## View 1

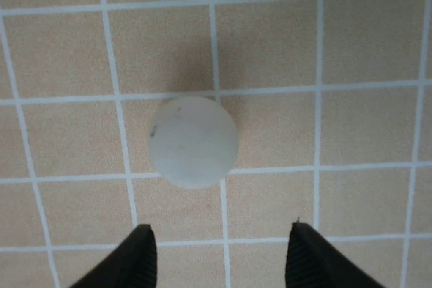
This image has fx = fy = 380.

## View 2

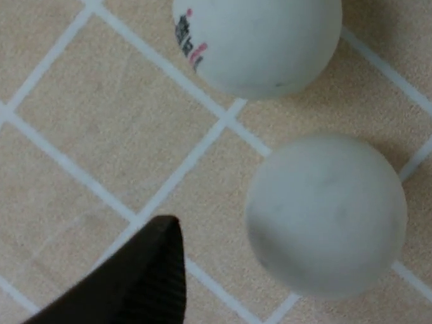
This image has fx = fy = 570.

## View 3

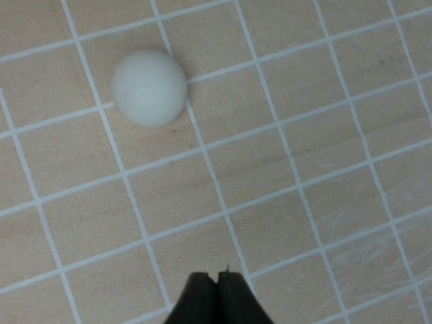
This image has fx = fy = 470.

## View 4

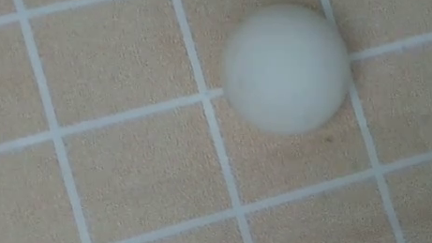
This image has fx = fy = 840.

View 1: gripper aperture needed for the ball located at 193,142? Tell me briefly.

The ball located at 193,142 is roughly 3.9 centimetres across.

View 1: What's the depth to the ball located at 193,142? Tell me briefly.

The ball located at 193,142 is at a depth of 15.6 centimetres.

